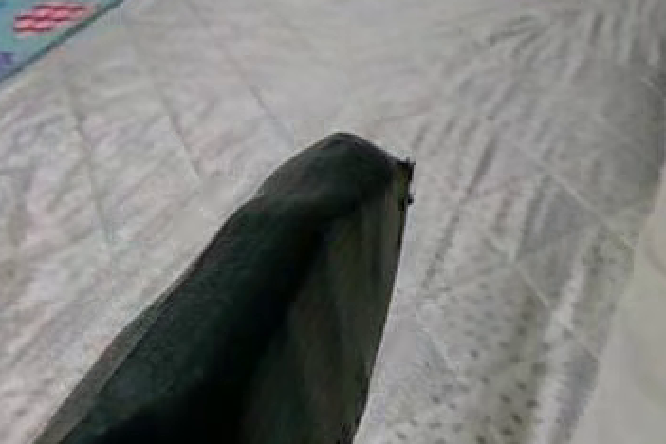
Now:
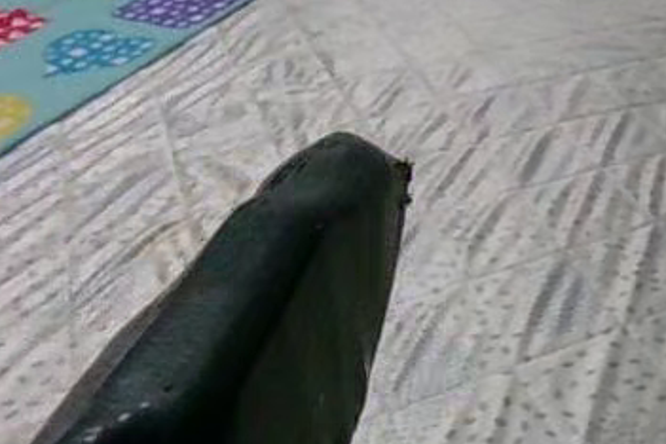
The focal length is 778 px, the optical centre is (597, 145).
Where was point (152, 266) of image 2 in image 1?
out of view
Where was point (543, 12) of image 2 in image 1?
[325, 33]
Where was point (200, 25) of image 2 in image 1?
out of view
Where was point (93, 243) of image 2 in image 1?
out of view
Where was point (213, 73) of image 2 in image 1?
out of view
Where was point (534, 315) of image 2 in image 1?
hidden
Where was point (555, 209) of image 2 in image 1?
hidden
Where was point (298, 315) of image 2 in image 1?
on the gripper
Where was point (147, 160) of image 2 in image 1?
out of view
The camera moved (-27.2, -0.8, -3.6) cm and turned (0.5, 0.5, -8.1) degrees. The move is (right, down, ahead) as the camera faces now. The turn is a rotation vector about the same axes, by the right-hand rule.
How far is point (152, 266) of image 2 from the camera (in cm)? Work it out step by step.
Same point in image 1: out of view, so can't triangulate
Estimated depth ≈ 64.3 cm
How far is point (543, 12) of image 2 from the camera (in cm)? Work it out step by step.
Same point in image 1: (325, 33)
Lens distortion: small
Without the rotation = (325, 33) rotated by (-0.5, -0.5, 8.1) degrees = (336, 2)
Shift in x = 336 − 543 = -207 px
Pixels from centre = 336 − 597 = -261 px
Depth = (focal length × move right − pixels from centre × move ahead) / shift = (778 × (-27.2) − (-261) × (-3.6)) / (-207) = (-21161.6 − 939.6) / (-207) = -22101.2 / (-207) = 106.8 cm
